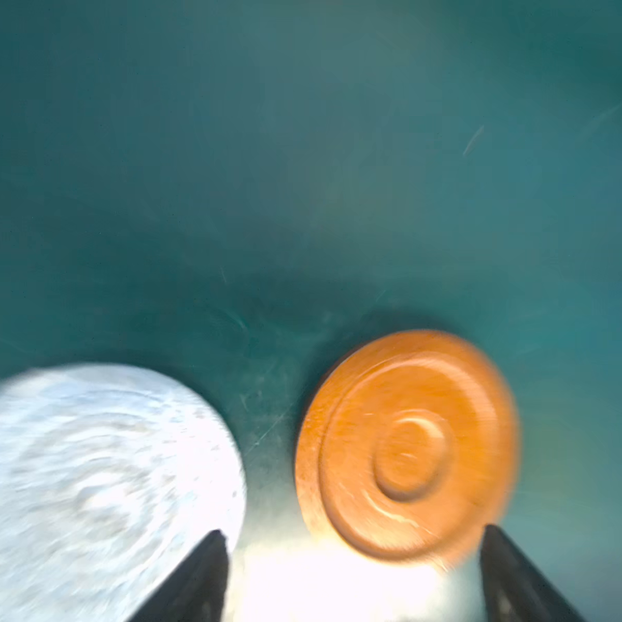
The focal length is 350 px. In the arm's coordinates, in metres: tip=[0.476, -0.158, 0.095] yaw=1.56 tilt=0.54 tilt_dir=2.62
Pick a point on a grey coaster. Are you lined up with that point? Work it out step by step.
Grey coaster: pixel (81, 476)
Spot straight below the gripper: (310, 470)
Error right in the picture: about -0.086 m
Error up in the picture: about 0.006 m
Picture right, in the arm's axes = (cos(yaw), sin(yaw)) = (cos(1.56), sin(1.56)) = (0.011, 1.000)
Picture up, in the arm's axes = (-sin(yaw), cos(yaw)) = (-1.000, 0.011)
Move = error right * picture right + error up * picture up = -0.086 * (0.011, 1.000) + 0.006 * (-1.000, 0.011) = (-0.007, -0.086) m
Goal = tip + move = (0.476, -0.158) + (-0.007, -0.086) = (0.469, -0.244) m
Length of the move = sqrt((-0.007)^2 + (-0.086)^2) = 0.086 m
Lined up (within 0.02 m)? 0.086 >= 0.02, so no
